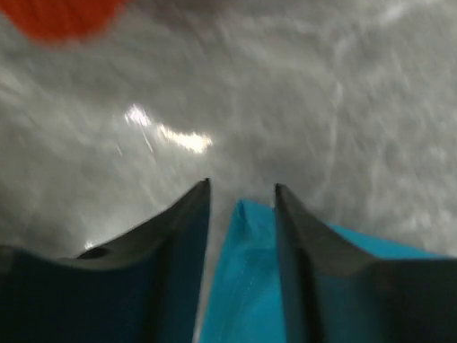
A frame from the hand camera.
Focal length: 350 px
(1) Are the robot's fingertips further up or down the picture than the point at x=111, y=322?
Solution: up
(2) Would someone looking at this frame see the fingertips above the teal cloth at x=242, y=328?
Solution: yes
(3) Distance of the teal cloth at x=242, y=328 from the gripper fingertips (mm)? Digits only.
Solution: 119
